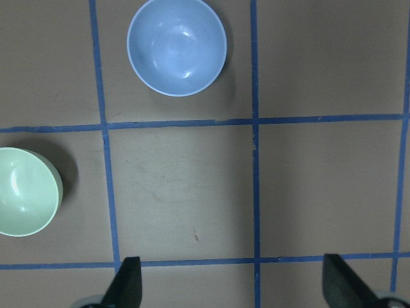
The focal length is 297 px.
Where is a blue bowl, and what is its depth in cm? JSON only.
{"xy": [178, 47], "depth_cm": 44.5}
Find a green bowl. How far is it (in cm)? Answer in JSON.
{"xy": [25, 190], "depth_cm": 48.8}
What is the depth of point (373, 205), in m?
0.500
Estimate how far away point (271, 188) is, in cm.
49.5
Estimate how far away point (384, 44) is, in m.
0.457
